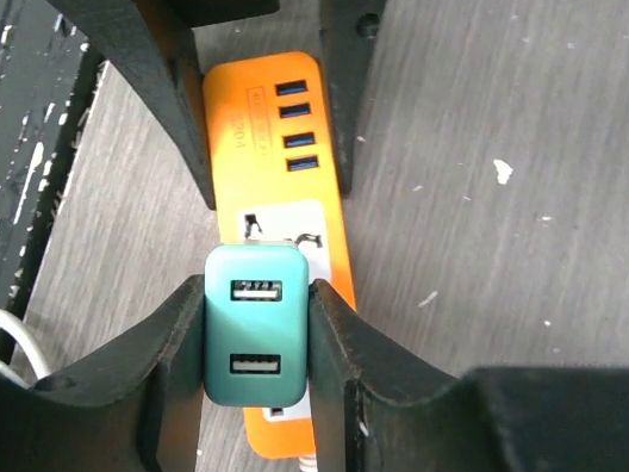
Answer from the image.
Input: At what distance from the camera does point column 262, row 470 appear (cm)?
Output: 22.7 cm
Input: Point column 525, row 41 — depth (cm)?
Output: 23.4 cm
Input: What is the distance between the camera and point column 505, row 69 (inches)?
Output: 9.2 in
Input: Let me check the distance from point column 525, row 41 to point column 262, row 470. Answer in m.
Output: 0.222 m
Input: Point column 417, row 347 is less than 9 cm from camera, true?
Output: no
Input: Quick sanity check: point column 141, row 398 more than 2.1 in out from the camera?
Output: yes
